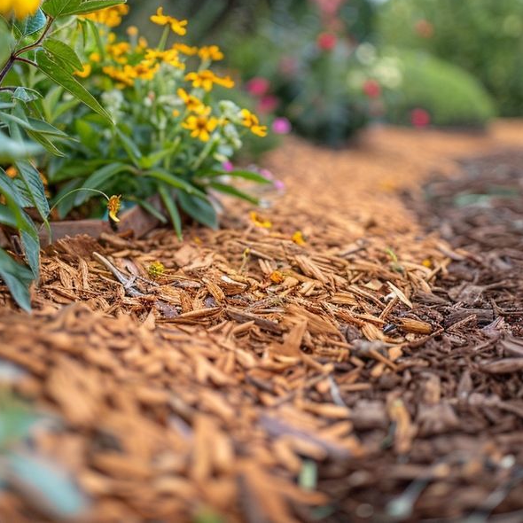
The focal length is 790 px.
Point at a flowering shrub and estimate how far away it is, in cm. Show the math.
Location: (145, 120)
Edges: (68, 29), (215, 225)
Span in the image = √((215 - 68)² + (225 - 29)²) = 245 px
Actual span ≈ 37.1 cm
Depth = focal length × actual span / span in the image = 790 × 37.1 / 245 = 119.6 cm
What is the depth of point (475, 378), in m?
0.828
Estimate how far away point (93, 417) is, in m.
0.634
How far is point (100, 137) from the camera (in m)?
1.190
